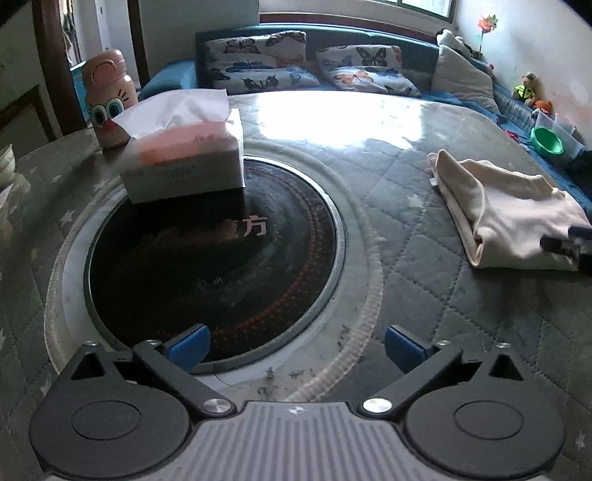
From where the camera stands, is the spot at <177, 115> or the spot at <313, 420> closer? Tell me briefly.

Going with the spot at <313, 420>.

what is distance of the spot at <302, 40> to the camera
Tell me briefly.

126.8 centimetres or so.

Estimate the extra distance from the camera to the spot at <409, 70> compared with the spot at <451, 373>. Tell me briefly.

My estimate is 144.8 centimetres.

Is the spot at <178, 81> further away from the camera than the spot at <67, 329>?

yes

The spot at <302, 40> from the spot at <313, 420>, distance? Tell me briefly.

About 182.8 centimetres.

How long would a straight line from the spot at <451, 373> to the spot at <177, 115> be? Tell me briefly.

The distance is about 28.0 centimetres.

